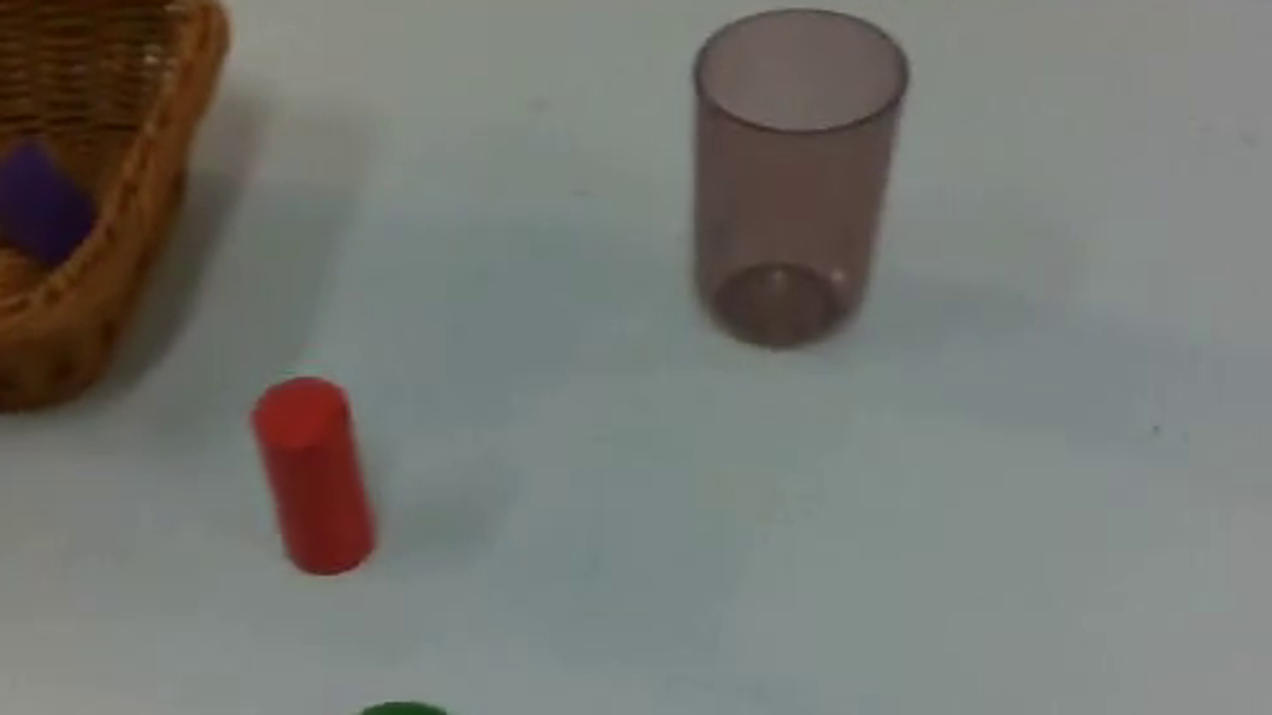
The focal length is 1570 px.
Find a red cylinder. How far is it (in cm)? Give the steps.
Position in the image: (305, 419)
Endpoints: (271, 485), (356, 467)
Span in the image = √((356 − 271)² + (485 − 467)²) = 87 px
Physical span ≈ 2.6 cm
Depth = focal length × physical span / span in the image = 1570 × 2.6 / 87 = 46.9 cm
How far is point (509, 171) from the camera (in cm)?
63.2
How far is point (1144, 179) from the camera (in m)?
0.616
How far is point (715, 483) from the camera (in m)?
0.518
